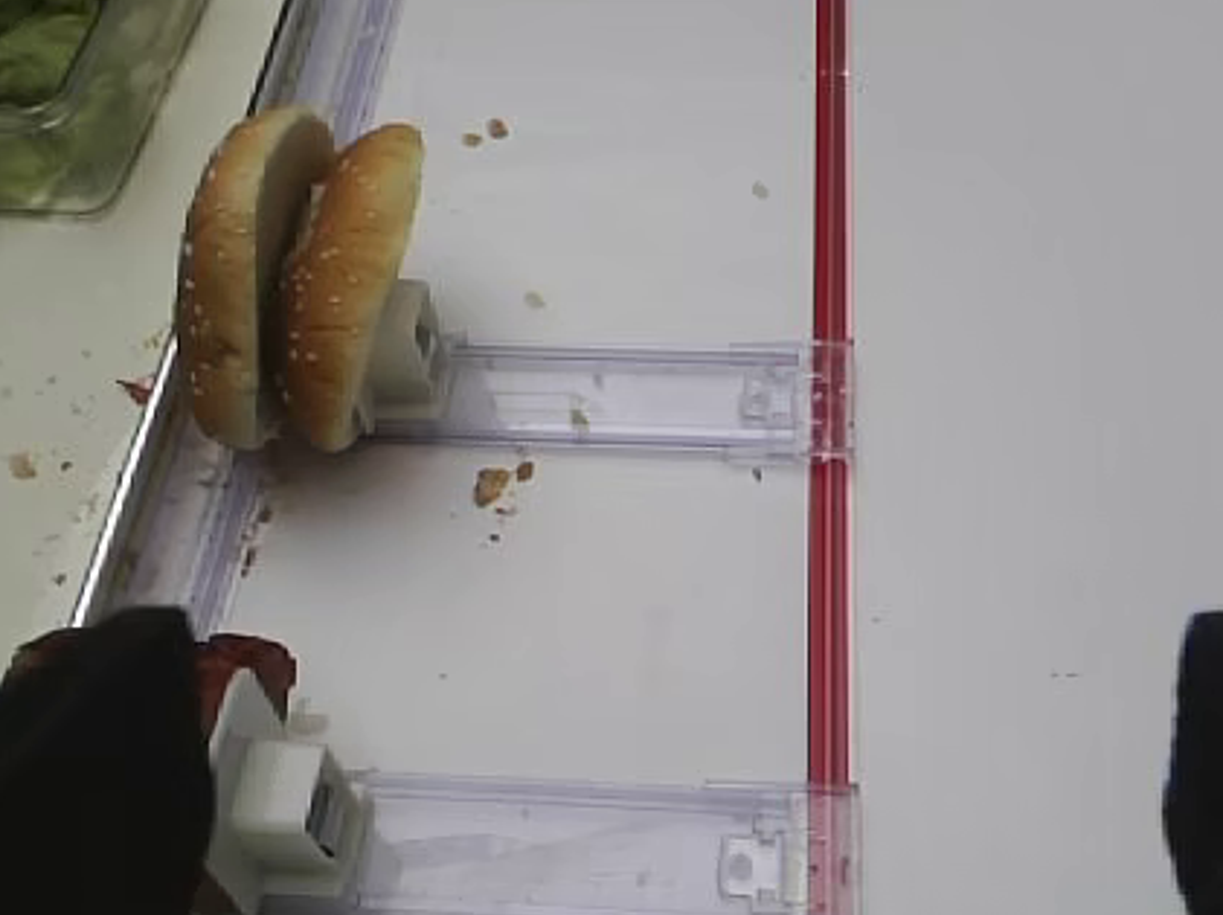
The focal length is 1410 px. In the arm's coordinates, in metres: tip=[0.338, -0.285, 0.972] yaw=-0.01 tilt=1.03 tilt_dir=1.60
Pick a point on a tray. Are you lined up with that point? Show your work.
Tray: pixel (7, 326)
Going straight down, the gripper lands: below the image
Error right in the image ≈ -0.219 m
Error up in the image ≈ 0.217 m
Image right, in the arm's axes = (cos(yaw), sin(yaw)) = (cos(-0.01), sin(-0.01)) = (1.000, -0.010)
Image up, in the arm's axes = (-sin(yaw), cos(yaw)) = (0.010, 1.000)
Move = error right × image right + error up × image up = -0.219 × (1.000, -0.010) + 0.217 × (0.010, 1.000) = (-0.217, 0.219) m
Goal = tip + move = (0.338, -0.285) + (-0.217, 0.219) = (0.121, -0.066) m
Length of the move = √((-0.217)² + 0.219²) = 0.308 m
Lined up (within 0.02 m)? 0.308 ≥ 0.02, so no
